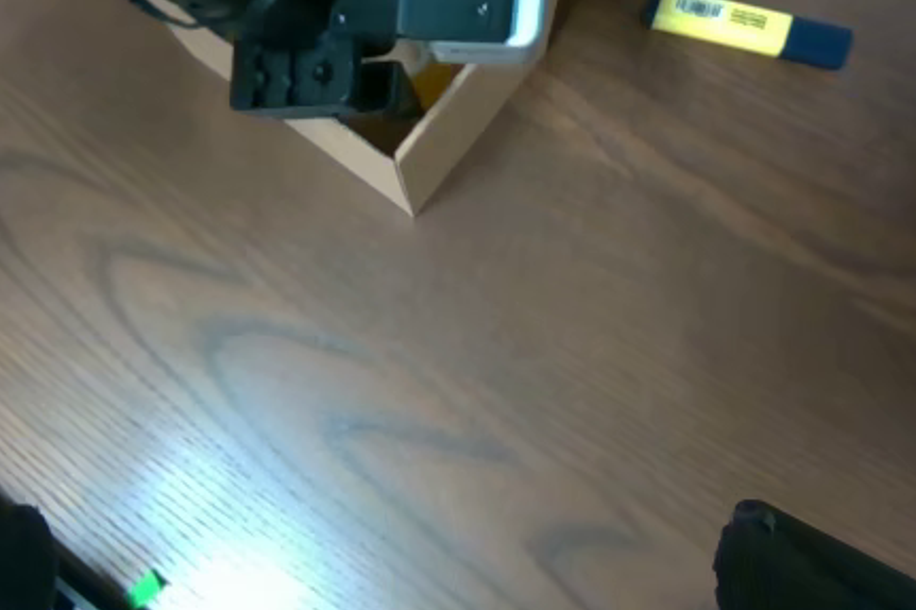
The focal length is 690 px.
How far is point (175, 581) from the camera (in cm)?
41.7
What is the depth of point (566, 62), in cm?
43.0
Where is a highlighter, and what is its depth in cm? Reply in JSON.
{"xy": [702, 15], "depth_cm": 40.9}
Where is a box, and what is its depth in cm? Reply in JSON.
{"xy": [404, 168], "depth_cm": 34.5}
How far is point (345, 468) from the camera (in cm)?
41.3
